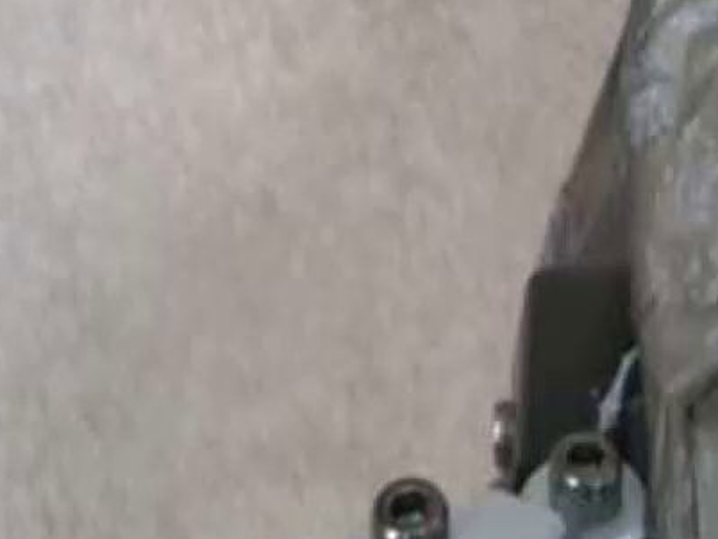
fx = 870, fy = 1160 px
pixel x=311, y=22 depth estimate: 350 mm.
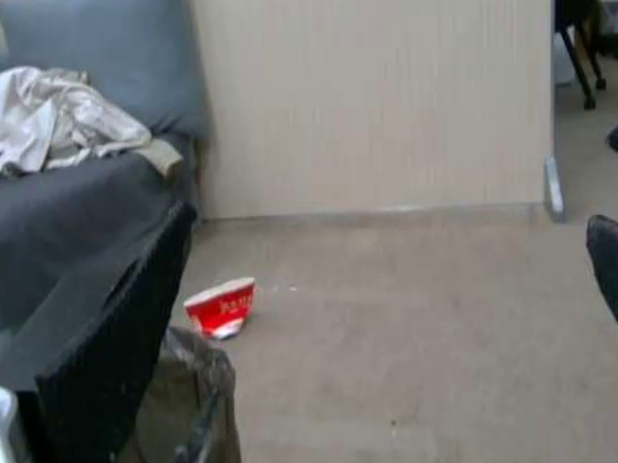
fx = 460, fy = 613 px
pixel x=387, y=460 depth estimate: 693 mm.
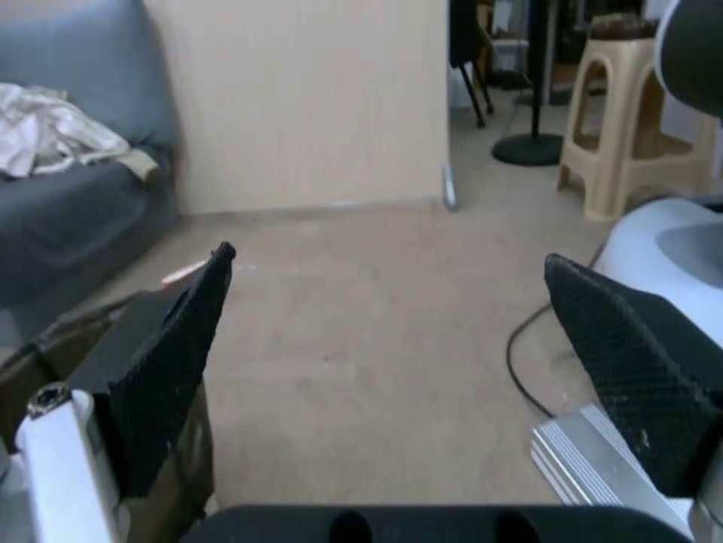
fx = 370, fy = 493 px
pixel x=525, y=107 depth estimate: 2729 mm.
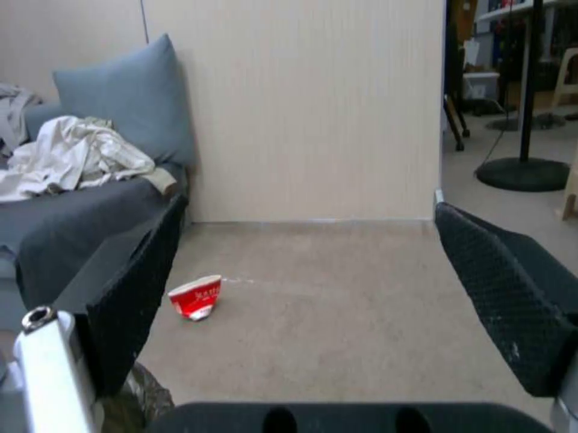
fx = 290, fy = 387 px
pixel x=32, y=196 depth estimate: 1100 mm.
